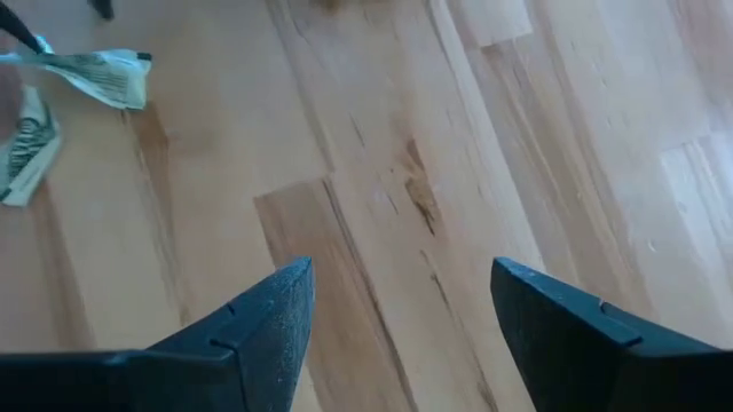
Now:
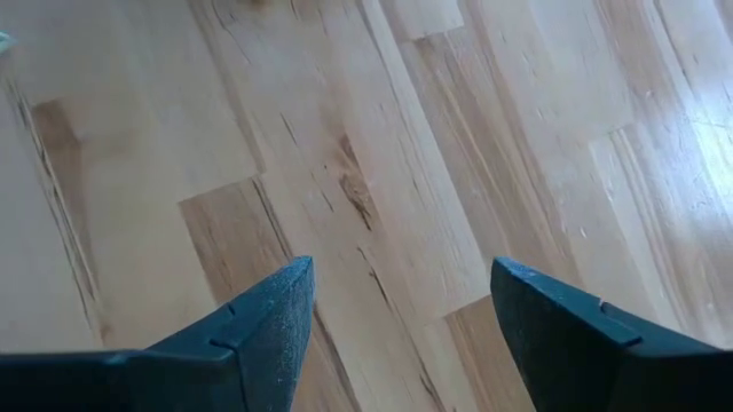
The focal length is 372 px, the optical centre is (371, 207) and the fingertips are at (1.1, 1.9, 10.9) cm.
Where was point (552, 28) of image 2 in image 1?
[624, 34]
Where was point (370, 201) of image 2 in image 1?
[434, 206]
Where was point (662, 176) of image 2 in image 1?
out of view
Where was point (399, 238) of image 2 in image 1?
[461, 243]
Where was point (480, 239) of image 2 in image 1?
[541, 246]
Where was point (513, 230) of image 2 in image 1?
[577, 240]
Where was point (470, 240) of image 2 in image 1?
[531, 247]
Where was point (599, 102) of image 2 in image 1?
[672, 112]
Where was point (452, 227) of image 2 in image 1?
[515, 233]
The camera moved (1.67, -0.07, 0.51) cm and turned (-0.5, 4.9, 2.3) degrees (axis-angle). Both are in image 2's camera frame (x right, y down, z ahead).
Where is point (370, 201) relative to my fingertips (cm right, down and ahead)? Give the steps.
In image 1: (434, 206)
Lens distortion: small
With the camera's turn undone = (434, 206) rotated by (0.5, -4.9, -2.3) degrees = (402, 201)
Parallax in x = 402 - 370 = 32 px
Pixels from centre = 402 - 371 = 31 px
Depth = (focal length × move right - pixels from centre × move ahead) / parallax = (372 × 1.67 - 31 × 0.51) / 32 = (621.24 - 15.81) / 32 = 605.43 / 32 = 18.9 cm
Right of the camera = (x - centre x) × depth / focal length = (370 - 371) × 18.9 / 372 = -0.1 cm
Down from the camera = (y - centre y) × depth / focal length = (201 - 207) × 18.9 / 372 = -0.3 cm
From the fingertips = (right, down, depth) - fingertips = (-0.1, -0.3, 18.9) - (1.1, 1.9, 10.9) = (-1.2, -2.2, 8.0) cm
Would closing now pinch that exact spot? no
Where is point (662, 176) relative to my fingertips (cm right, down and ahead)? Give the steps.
In image 1: out of view, so can't triangulate
Depth ≈ 22.5 cm
Right of the camera ≈ 17.9 cm
Down from the camera ≈ -1.9 cm
From the fingertips = (right, down, depth) - fingertips = (17.9, -1.9, 22.5) - (1.1, 1.9, 10.9) = (16.8, -3.8, 11.6) cm
Would closing now pinch that exact spot? no
